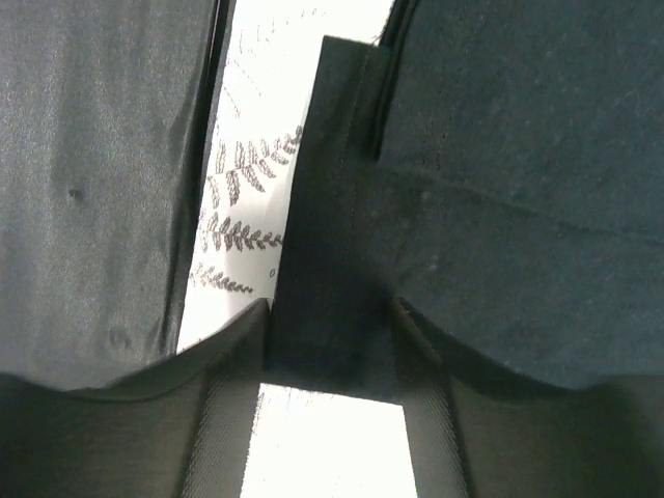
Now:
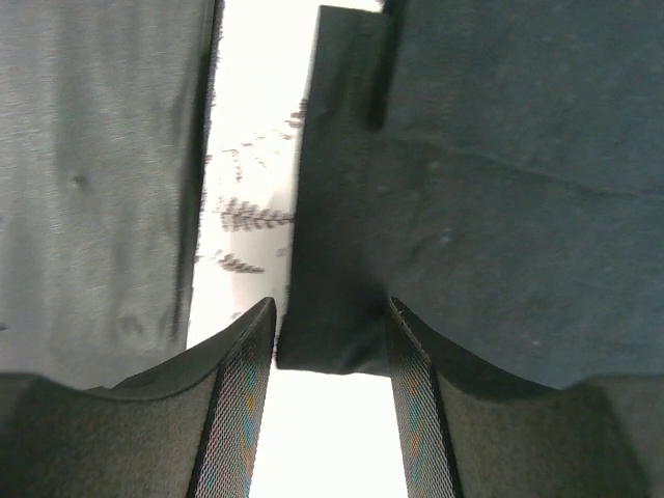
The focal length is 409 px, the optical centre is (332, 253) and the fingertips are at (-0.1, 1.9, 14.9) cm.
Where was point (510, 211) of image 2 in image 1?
[496, 242]
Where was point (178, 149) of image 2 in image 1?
[176, 169]
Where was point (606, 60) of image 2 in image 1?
[591, 104]
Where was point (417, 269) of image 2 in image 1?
[405, 294]
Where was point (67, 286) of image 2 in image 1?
[57, 297]
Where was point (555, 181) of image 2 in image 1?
[540, 215]
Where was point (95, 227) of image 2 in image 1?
[89, 240]
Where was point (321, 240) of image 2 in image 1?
[312, 259]
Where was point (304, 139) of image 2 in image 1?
[300, 164]
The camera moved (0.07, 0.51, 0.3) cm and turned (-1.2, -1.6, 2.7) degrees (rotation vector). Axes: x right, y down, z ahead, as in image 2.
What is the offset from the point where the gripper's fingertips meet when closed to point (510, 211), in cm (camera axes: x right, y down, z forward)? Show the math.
In image 1: (496, 242)
Lens distortion: small
Without the rotation = (496, 242) rotated by (1.2, 1.6, -2.7) degrees = (509, 225)
Shift in y = 225 - 211 = 14 px
Pixels from centre = 225 - 253 = -28 px
Depth = (focal length * move down - pixels from centre * move ahead) / shift = (409 * 0.51 - (-28) * 0.3) / 14 = (208.59 - (-8.4)) / 14 = 216.99 / 14 = 15.5 cm
Right of the camera = (x - centre x) * depth / focal length = (510 - 332) * 15.5 / 409 = 6.7 cm
Down from the camera = (y - centre y) * depth / focal length = (211 - 253) * 15.5 / 409 = -1.6 cm
From the fingertips = (right, down, depth) - fingertips = (6.7, -1.6, 15.5) - (-0.1, 1.9, 14.9) = (6.8, -3.5, 0.6) cm
Between the fingers? no
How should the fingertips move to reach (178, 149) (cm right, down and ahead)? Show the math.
In image 1: (176, 169)
Lens distortion: small
Without the rotation = (176, 169) rotated by (1.2, 1.6, -2.7) degrees = (184, 168)
Shift in y = 168 - 149 = 19 px
Pixels from centre = 168 - 253 = -85 px
Depth = (focal length * move down - pixels from centre * move ahead) / shift = (409 * 0.51 - (-85) * 0.3) / 19 = (208.59 - (-25.5)) / 19 = 234.09 / 19 = 12.3 cm
Right of the camera = (x - centre x) * depth / focal length = (178 - 332) * 12.3 / 409 = -4.6 cm
Down from the camera = (y - centre y) * depth / focal length = (149 - 253) * 12.3 / 409 = -3.1 cm
From the fingertips = (right, down, depth) - fingertips = (-4.6, -3.1, 12.3) - (-0.1, 1.9, 14.9) = (-4.5, -5.0, -2.6) cm
Between the fingers? no
